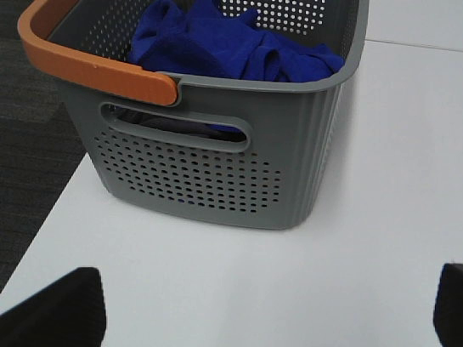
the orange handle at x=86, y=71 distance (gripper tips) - 24.2 centimeters.
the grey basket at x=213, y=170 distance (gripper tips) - 24.9 centimeters.
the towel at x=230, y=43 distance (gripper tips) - 42.0 centimeters.
